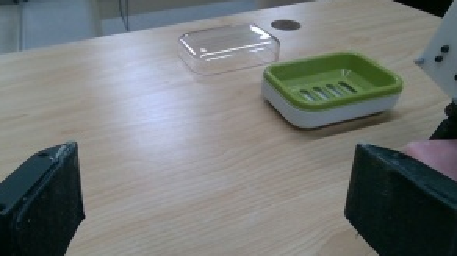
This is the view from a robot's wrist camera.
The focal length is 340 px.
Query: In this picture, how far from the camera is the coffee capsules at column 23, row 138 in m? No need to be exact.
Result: Not found.
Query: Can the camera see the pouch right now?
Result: No.
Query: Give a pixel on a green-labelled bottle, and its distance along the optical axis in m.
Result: Not in frame.
Query: the depth at the green dish at column 318, row 113 in m? No need to be exact.
Result: 0.33 meters.
